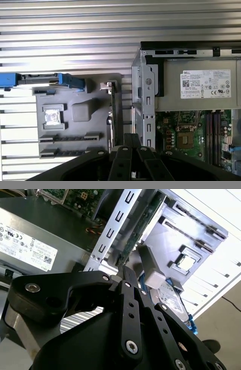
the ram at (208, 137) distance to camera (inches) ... 14.3
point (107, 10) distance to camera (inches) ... 14.7
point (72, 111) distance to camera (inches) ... 9.3
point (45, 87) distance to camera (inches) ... 10.5
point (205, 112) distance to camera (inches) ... 14.4
